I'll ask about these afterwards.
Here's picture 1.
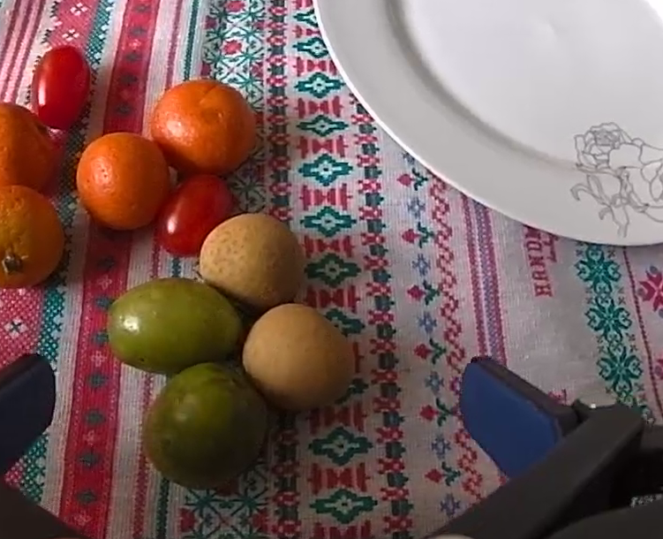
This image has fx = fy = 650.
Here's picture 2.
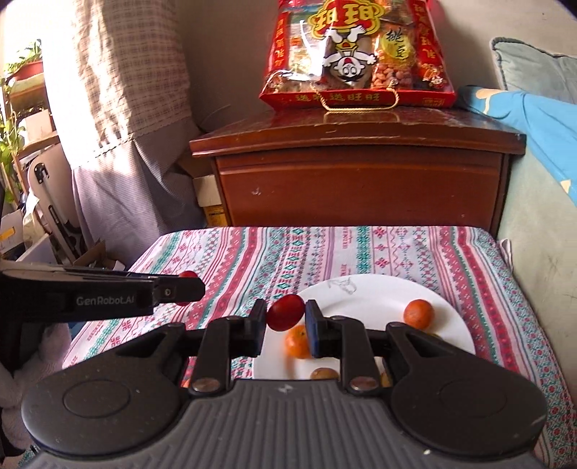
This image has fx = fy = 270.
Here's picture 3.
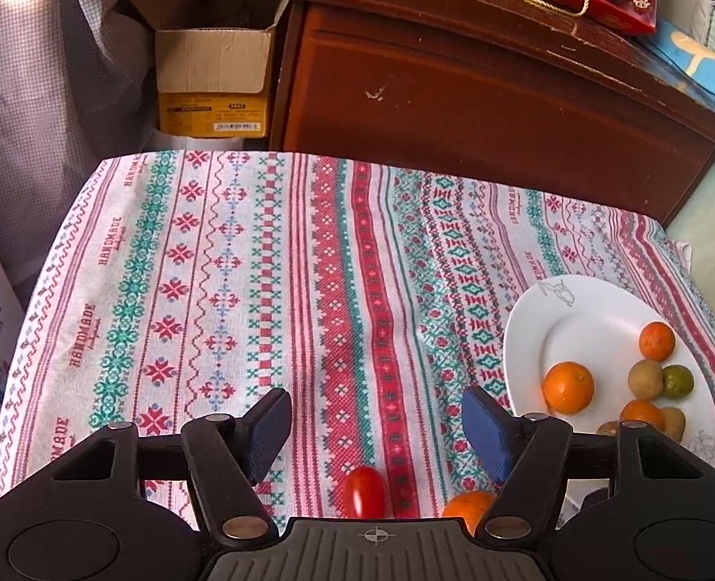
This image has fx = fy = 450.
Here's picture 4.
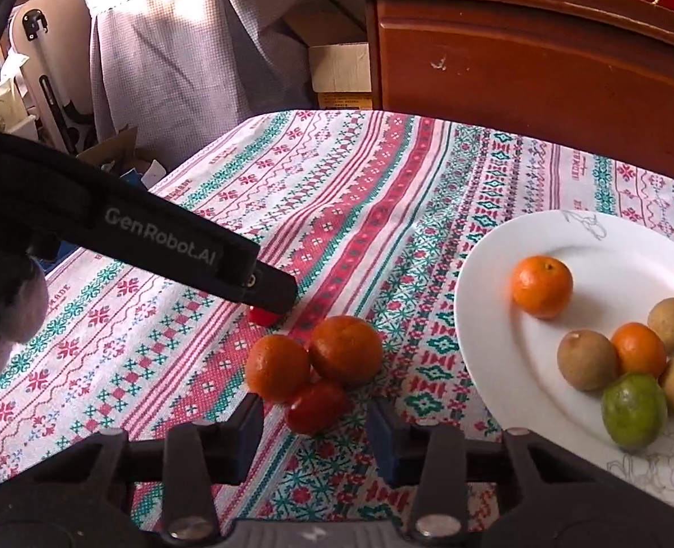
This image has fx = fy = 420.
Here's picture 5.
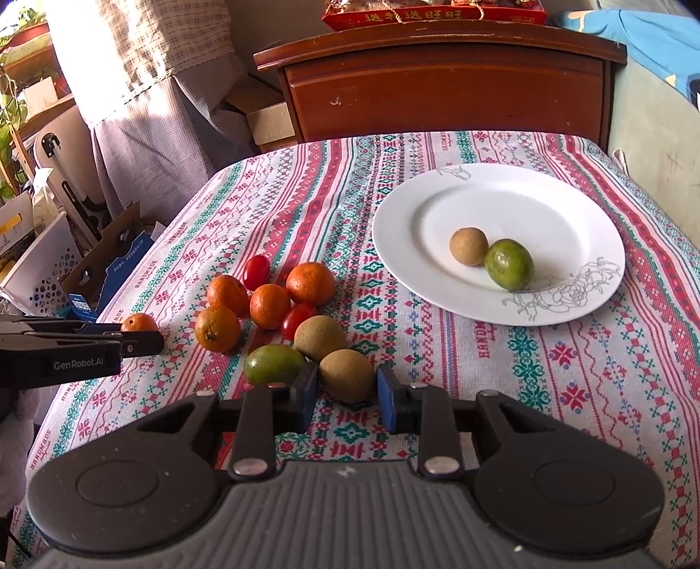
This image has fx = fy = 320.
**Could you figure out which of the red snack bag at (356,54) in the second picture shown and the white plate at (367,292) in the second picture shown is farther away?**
It would be the red snack bag.

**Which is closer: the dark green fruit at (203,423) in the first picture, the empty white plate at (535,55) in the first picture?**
The dark green fruit is nearer the lens.

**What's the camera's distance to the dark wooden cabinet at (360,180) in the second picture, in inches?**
Close to 13.8 in.

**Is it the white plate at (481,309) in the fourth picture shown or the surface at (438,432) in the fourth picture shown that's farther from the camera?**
The farther one is the white plate at (481,309) in the fourth picture shown.

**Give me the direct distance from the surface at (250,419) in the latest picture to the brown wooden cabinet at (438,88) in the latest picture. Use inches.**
My estimate is 16.3 in.

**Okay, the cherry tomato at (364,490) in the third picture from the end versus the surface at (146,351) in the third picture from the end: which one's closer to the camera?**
The cherry tomato at (364,490) in the third picture from the end is closest.

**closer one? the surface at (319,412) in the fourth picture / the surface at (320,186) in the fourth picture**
Looks like the surface at (319,412) in the fourth picture.

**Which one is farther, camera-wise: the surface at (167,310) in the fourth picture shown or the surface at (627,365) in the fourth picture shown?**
Farther: the surface at (167,310) in the fourth picture shown

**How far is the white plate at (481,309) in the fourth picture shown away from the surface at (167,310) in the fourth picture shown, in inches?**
Looks like 6.7 in.

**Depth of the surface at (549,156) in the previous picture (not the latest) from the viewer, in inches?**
The depth is 12.7 in.

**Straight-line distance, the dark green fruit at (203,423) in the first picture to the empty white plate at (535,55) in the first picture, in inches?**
Somewhere around 7.5 in.

